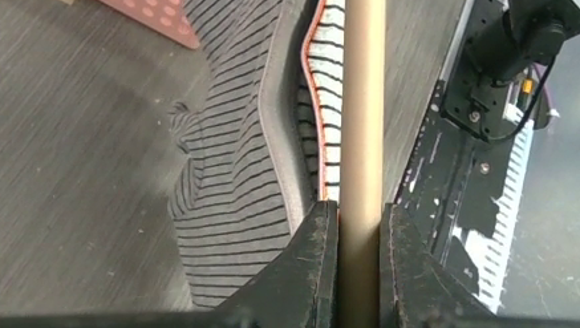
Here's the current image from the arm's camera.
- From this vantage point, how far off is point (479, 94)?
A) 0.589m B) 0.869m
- A
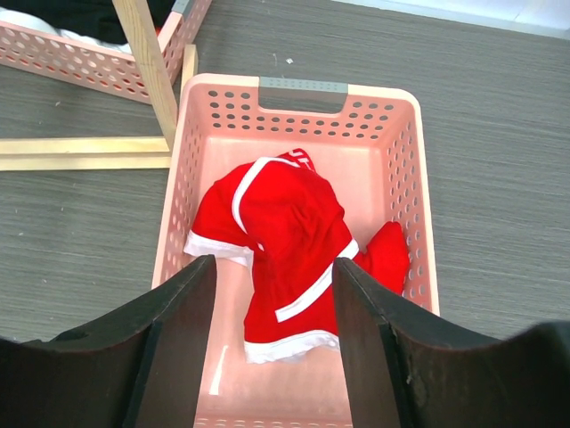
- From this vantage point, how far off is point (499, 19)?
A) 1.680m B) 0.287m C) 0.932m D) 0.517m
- D
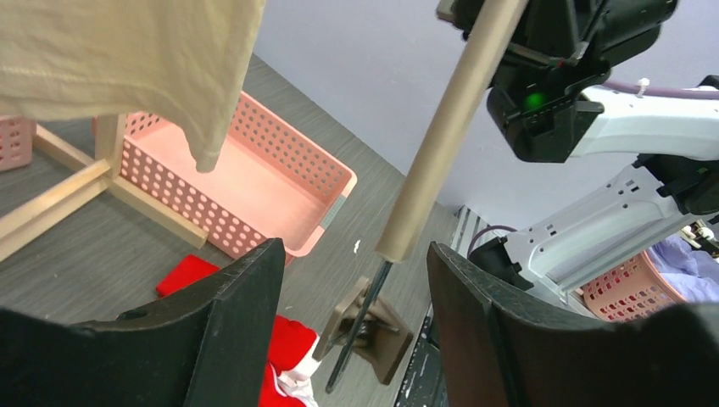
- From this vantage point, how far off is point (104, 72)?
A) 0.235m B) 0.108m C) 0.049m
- A
